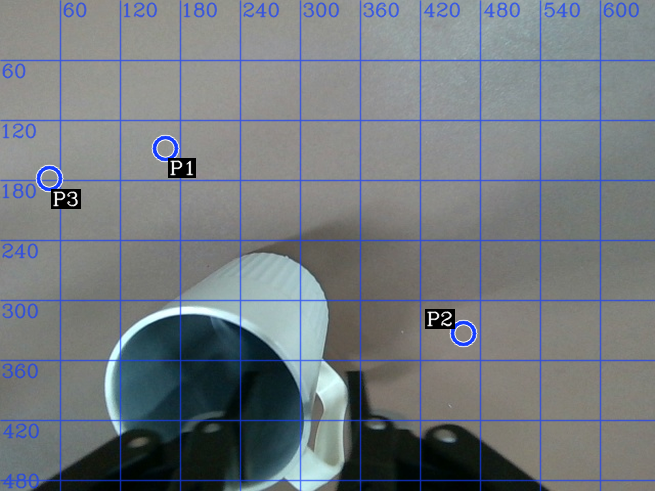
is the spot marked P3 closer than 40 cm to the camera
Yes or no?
yes

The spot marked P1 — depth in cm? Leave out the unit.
22.3

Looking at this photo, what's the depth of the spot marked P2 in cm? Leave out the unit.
23.2

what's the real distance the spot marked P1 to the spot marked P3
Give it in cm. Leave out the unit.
7.5

